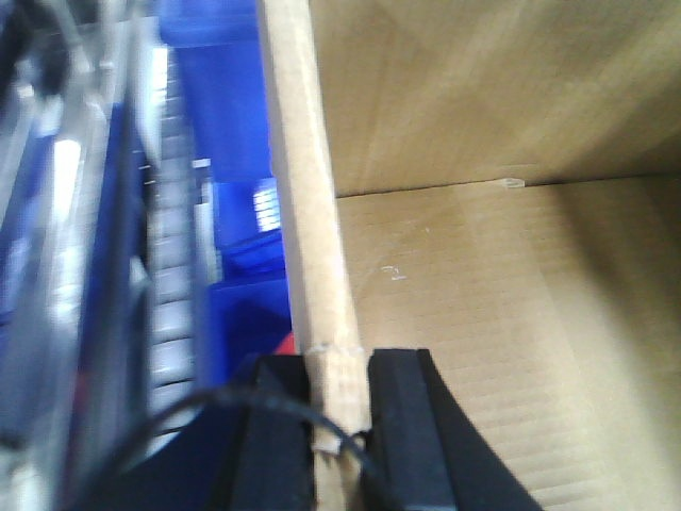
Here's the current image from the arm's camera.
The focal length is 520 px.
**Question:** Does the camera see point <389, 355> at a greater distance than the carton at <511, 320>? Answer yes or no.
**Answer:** No.

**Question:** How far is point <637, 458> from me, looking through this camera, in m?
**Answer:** 0.292 meters.

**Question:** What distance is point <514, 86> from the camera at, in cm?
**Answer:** 27.9 centimeters.

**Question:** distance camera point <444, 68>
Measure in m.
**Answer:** 0.258 meters.

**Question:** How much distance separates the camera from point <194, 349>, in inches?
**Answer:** 17.9 inches.

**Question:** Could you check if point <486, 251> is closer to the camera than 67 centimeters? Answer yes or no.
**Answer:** Yes.

